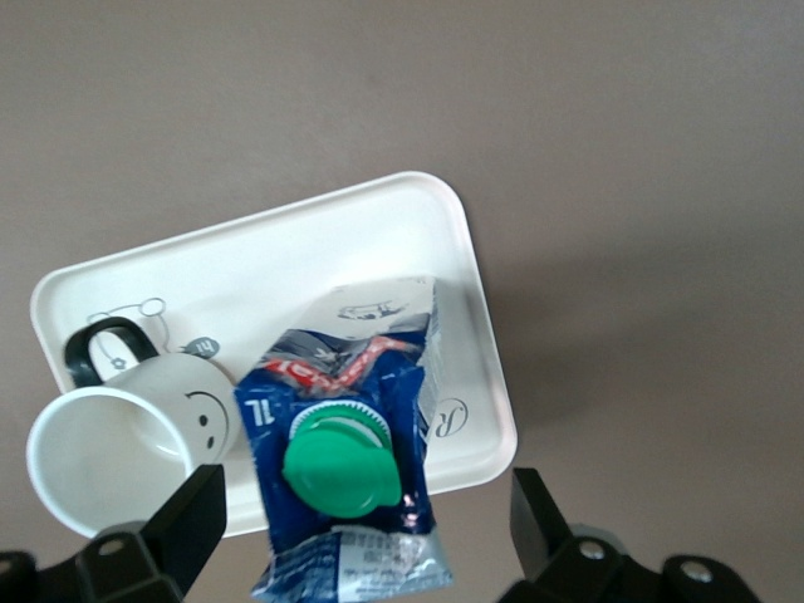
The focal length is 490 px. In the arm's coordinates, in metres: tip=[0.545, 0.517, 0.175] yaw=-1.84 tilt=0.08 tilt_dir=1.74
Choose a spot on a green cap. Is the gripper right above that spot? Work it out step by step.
Green cap: at (339, 467)
Where the gripper would land: (373, 480)
Error right in the picture ≈ -0.004 m
Error up in the picture ≈ 0.020 m
Picture right, in the arm's axes = (cos(yaw), sin(yaw)) = (cos(-1.84), sin(-1.84)) = (-0.266, -0.964)
Picture up, in the arm's axes = (-sin(yaw), cos(yaw)) = (0.964, -0.266)
Move = error right × picture right + error up × picture up = -0.004 × (-0.266, -0.964) + 0.020 × (0.964, -0.266) = (0.020, -0.001) m
Target = tip + move = (0.545, 0.517) + (0.020, -0.001) = (0.565, 0.516) m
Length of the move = √(0.020² + (-0.001)²) = 0.02002 m
Lined up (within 0.02 m)? 0.02002 ≥ 0.02, so no
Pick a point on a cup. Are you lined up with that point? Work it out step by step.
Cup: at (118, 442)
Where the gripper would land: (373, 480)
Error right in the picture ≈ -0.197 m
Error up in the picture ≈ -0.057 m, ignoring height (the point only appears above the landing spot because of the viewpoint)
Picture right, in the arm's axes = (cos(yaw), sin(yaw)) = (cos(-1.84), sin(-1.84)) = (-0.266, -0.964)
Picture up, in the arm's axes = (-sin(yaw), cos(yaw)) = (0.964, -0.266)
Move = error right × picture right + error up × picture up = -0.197 × (-0.266, -0.964) + (-0.057) × (0.964, -0.266) = (-0.003, 0.205) m
Target = tip + move = (0.545, 0.517) + (-0.003, 0.205) = (0.542, 0.722) m
Length of the move = √((-0.003)² + 0.205²) = 0.205 m
Lined up (within 0.02 m)? 0.205 ≥ 0.02, so no
